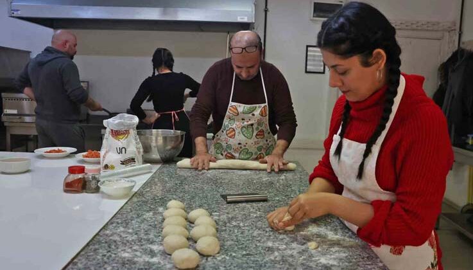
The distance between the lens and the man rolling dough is 11.6 ft.
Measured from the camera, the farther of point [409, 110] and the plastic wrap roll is the plastic wrap roll.
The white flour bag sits 9.6 ft from the camera.
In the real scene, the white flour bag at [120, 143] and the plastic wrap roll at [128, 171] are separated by 0.5 ft, point to point.
